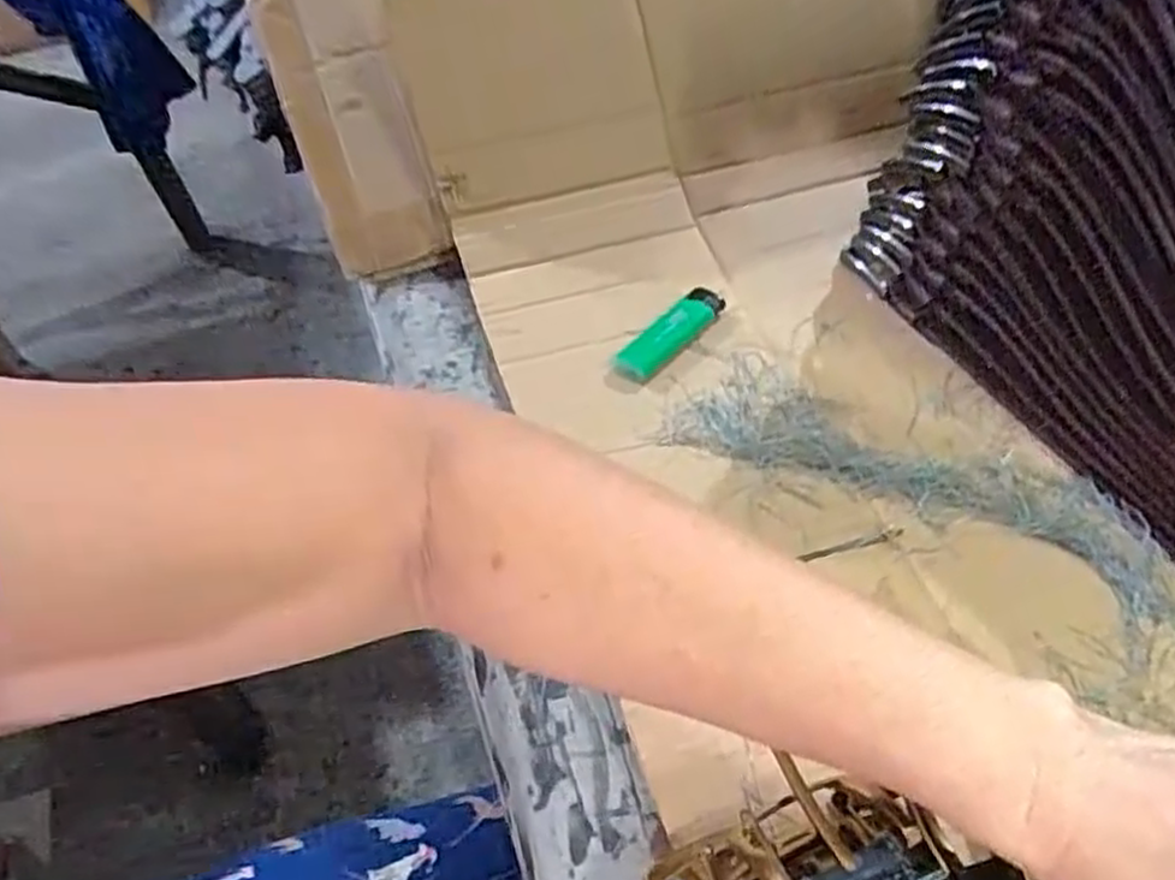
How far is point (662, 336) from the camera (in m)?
0.505
